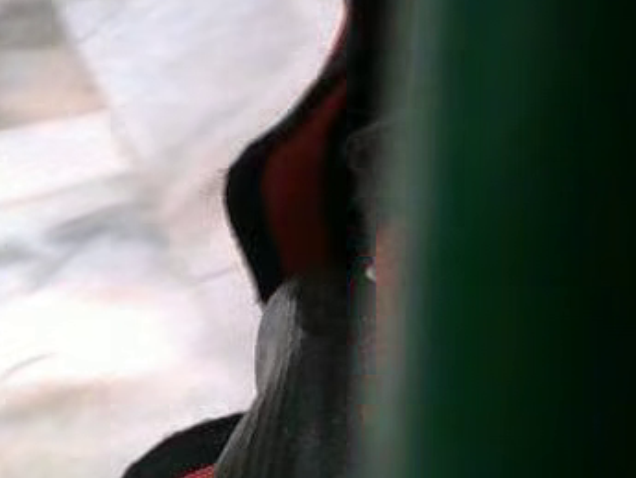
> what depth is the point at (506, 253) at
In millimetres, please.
81 mm
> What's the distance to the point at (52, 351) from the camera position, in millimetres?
874 mm
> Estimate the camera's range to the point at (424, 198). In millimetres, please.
89 mm
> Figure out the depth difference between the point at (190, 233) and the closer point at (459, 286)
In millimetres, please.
876 mm
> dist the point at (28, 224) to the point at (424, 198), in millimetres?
940 mm
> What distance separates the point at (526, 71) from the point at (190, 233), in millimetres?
896 mm
